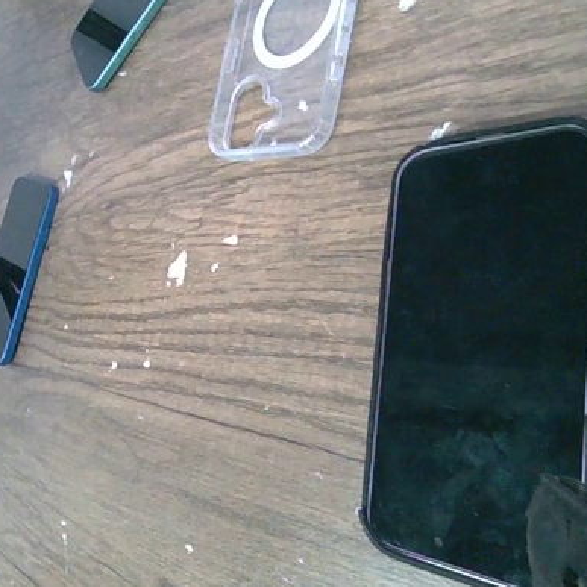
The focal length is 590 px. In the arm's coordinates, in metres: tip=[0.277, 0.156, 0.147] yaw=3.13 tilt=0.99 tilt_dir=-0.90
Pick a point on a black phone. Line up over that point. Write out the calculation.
Black phone: pixel (496, 351)
Spot straight below the gripper: (528, 485)
Gap right in the image: about -0.005 m
Gap up in the image: about 0.042 m
Image right, in the arm's axes = (cos(yaw), sin(yaw)) = (cos(3.13), sin(3.13)) = (-1.000, 0.012)
Image up, in the arm's axes = (-sin(yaw), cos(yaw)) = (-0.012, -1.000)
Move = gap right * image right + gap up * image up = -0.005 * (-1.000, 0.012) + 0.042 * (-0.012, -1.000) = (0.004, -0.042) m
Target = tip + move = (0.277, 0.156) + (0.004, -0.042) = (0.281, 0.114) m
Distance to move = sqrt(0.004^2 + (-0.042)^2) = 0.042 m
Lined up to begin with (within 0.02 m)? 0.042 >= 0.02, so no
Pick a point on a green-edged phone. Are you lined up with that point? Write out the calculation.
Green-edged phone: pixel (132, 2)
Spot straight below the gripper: (528, 485)
Gap right in the image: about -0.220 m
Gap up in the image: about 0.306 m
Image right, in the arm's axes = (cos(yaw), sin(yaw)) = (cos(3.13), sin(3.13)) = (-1.000, 0.012)
Image up, in the arm's axes = (-sin(yaw), cos(yaw)) = (-0.012, -1.000)
Move = gap right * image right + gap up * image up = -0.220 * (-1.000, 0.012) + 0.306 * (-0.012, -1.000) = (0.216, -0.309) m
Target = tip + move = (0.277, 0.156) + (0.216, -0.309) = (0.493, -0.153) m
Distance to move = sqrt(0.216^2 + (-0.309)^2) = 0.377 m
Lined up (within 0.02 m)? 0.377 >= 0.02, so no
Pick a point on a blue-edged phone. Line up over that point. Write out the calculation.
Blue-edged phone: pixel (14, 267)
Spot straight below the gripper: (528, 485)
Gap right in the image: about -0.371 m
Gap up in the image: about 0.151 m
Image right, in the arm's axes = (cos(yaw), sin(yaw)) = (cos(3.13), sin(3.13)) = (-1.000, 0.012)
Image up, in the arm's axes = (-sin(yaw), cos(yaw)) = (-0.012, -1.000)
Move = gap right * image right + gap up * image up = -0.371 * (-1.000, 0.012) + 0.151 * (-0.012, -1.000) = (0.369, -0.155) m
Target = tip + move = (0.277, 0.156) + (0.369, -0.155) = (0.646, 0.001) m
Distance to move = sqrt(0.369^2 + (-0.155)^2) = 0.400 m
Lined up to begin with (within 0.02 m)? 0.400 >= 0.02, so no
